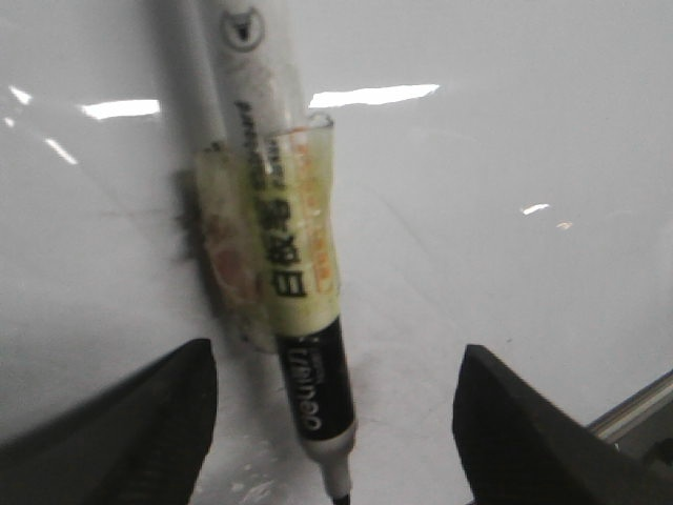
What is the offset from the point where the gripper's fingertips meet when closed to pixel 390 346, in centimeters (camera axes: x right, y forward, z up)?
(1.7, 4.4, -0.3)

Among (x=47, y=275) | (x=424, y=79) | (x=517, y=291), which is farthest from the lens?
(x=517, y=291)

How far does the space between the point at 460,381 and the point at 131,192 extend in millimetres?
80

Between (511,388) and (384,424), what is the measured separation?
0.086m

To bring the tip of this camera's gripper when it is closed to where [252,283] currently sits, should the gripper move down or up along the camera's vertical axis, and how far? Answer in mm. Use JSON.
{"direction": "up", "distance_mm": 22}

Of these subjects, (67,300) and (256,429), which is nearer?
(67,300)

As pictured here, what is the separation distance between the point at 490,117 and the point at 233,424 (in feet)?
0.374

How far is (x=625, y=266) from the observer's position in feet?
0.759

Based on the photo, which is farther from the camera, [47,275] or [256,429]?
[256,429]

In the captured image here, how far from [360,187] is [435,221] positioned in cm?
3.2

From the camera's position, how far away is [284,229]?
0.318 feet

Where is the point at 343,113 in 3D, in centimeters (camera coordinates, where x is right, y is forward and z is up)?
(0.1, 12.8, 2.9)

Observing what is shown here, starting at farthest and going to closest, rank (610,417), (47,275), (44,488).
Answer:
1. (610,417)
2. (47,275)
3. (44,488)

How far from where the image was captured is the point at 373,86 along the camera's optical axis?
0.131 meters

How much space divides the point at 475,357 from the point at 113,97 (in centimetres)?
8.7

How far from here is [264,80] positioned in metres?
0.087

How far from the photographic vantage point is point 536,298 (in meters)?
0.199

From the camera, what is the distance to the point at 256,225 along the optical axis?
0.098m

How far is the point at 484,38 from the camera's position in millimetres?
147

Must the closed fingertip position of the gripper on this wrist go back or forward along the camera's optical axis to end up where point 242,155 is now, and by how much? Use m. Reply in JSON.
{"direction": "back", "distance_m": 0.023}

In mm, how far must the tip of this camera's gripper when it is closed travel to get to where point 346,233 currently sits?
40

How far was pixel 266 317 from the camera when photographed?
0.353ft

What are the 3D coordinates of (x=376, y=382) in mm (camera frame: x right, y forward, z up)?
(12, 162, -47)

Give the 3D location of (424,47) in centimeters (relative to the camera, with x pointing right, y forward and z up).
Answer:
(2.3, 13.6, 4.8)

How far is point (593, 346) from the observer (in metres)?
0.236
